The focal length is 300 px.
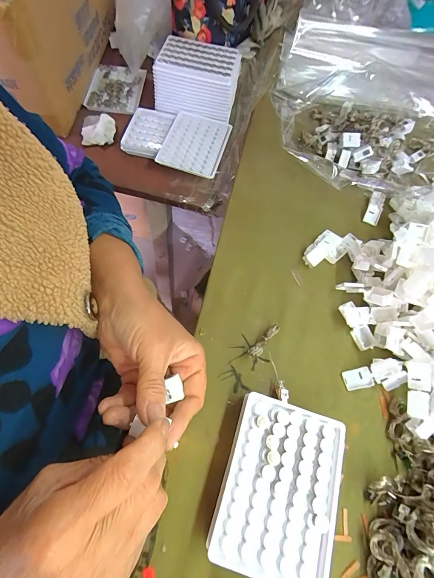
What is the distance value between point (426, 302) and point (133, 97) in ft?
1.847

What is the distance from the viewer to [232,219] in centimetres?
40.9

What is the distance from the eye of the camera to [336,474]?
259mm

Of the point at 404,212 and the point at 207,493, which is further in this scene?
the point at 404,212

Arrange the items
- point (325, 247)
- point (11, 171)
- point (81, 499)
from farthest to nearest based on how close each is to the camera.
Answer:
point (325, 247) > point (11, 171) > point (81, 499)

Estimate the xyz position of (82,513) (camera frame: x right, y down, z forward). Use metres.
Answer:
(-0.065, 0.108, 0.146)

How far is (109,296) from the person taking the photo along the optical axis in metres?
0.261

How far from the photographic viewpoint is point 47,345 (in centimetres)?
25.0

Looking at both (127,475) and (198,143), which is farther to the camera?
(198,143)

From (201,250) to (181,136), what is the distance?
0.751m

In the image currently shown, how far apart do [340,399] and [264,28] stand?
2.348ft

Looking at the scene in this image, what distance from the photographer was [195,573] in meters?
0.246

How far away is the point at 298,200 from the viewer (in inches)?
17.51

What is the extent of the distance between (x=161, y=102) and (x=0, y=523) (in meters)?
0.558

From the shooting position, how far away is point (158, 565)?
9.71 inches

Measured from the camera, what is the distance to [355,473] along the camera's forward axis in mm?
293

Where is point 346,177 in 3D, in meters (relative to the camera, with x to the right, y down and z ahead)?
(0.191, -0.164, 0.447)

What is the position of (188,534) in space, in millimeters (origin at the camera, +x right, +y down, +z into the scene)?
(-24, 207, 257)

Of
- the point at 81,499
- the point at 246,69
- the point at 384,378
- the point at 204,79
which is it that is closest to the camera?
the point at 81,499

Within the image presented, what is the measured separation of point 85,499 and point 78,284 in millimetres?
151

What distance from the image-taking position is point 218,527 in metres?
0.245

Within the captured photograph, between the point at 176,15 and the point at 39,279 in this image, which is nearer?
the point at 39,279

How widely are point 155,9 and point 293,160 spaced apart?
377 mm
